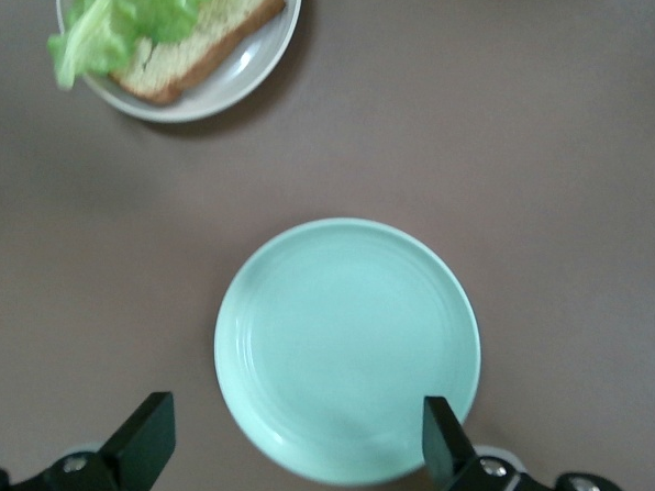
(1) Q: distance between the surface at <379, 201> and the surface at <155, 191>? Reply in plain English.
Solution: I get 189 mm.
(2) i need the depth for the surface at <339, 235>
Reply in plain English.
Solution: Roughly 324 mm.
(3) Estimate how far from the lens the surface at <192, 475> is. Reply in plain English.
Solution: It's 360 mm away.
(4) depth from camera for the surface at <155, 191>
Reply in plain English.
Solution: Maybe 361 mm.
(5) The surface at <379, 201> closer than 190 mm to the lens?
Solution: No.
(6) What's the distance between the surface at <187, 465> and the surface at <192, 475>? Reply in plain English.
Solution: approx 10 mm
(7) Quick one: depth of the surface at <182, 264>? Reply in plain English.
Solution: 359 mm or so.
